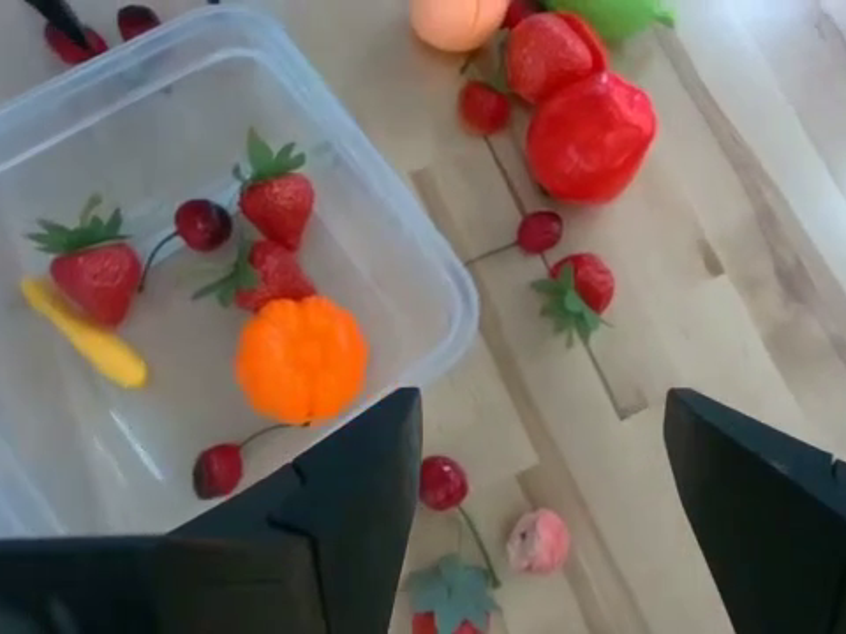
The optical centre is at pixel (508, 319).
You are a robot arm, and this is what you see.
Could you work out the 3D offset from the gripper's fingertips to the cherry? Three numbers please, in millimetres, along the camera axes: x forward, y left, z up. (132, 36, -51)
what's the x/y/z offset of the tupperware from the fingertips in millimetres? camera axes: x forward, y left, z up (171, 93, 69)
